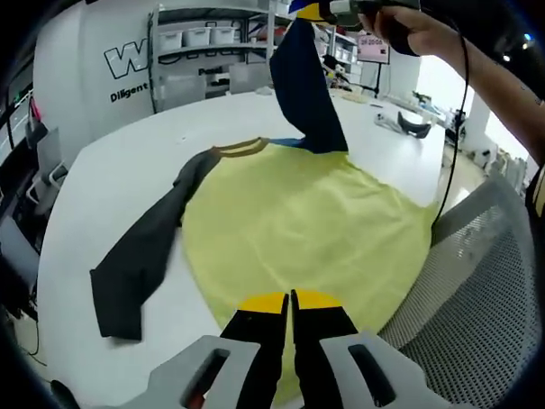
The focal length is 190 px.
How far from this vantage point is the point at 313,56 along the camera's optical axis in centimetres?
23.3

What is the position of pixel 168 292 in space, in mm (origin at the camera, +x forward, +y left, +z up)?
(172, 116, -96)

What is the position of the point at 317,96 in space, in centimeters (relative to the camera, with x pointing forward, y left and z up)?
(29.4, -7.8, 19.1)

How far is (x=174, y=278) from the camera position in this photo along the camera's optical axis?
186 mm

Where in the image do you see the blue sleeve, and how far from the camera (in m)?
(304,89), 0.289 m

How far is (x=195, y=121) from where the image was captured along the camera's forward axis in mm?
623

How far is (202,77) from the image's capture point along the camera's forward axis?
1.586m

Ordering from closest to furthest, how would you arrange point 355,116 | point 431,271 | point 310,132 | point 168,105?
point 431,271 < point 310,132 < point 355,116 < point 168,105

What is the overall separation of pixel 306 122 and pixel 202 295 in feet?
1.130

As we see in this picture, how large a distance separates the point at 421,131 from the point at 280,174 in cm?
75.1

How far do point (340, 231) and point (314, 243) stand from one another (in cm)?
4.2

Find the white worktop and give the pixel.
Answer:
(105,178)

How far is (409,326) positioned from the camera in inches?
5.06

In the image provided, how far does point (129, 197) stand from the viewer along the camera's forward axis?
0.954 feet

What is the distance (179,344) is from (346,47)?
5.080 meters

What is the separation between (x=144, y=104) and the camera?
1.859 meters

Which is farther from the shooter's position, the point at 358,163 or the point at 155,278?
the point at 358,163

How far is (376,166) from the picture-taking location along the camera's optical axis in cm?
38.8

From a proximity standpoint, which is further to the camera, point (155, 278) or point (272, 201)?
point (272, 201)
